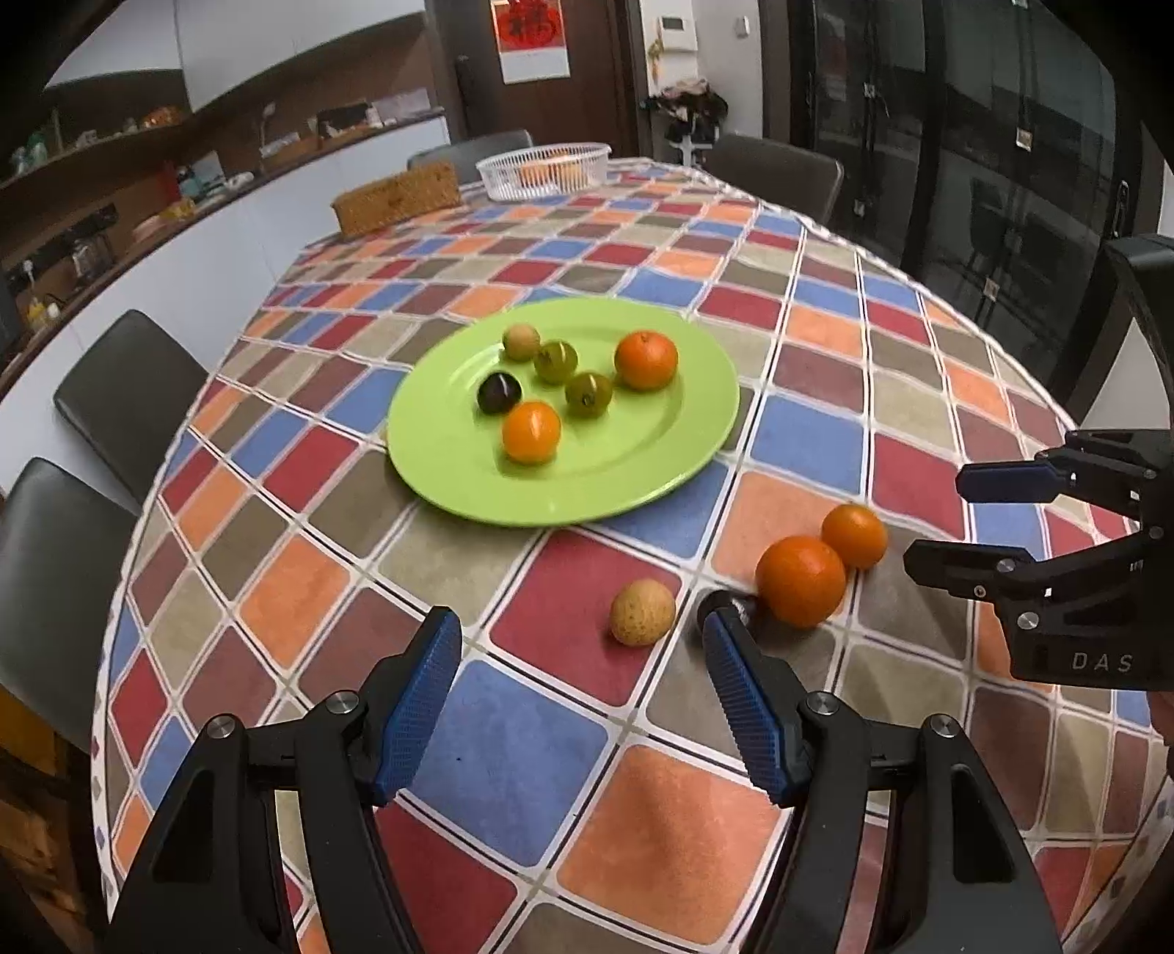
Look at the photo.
Question: Would moving the smaller orange located at column 853, row 535 leftward in the camera view bring it horizontally closer to the tan fruit located at column 642, row 611?
Answer: yes

Question: If I'm looking into the lens and want the tan fruit located at column 642, row 611 moved next to the smaller orange located at column 853, row 535, do I move it to my left or right?
Answer: left

Question: Does the woven box located at column 396, row 197 come after or before the image centre in a right-to-left scan?
Answer: after

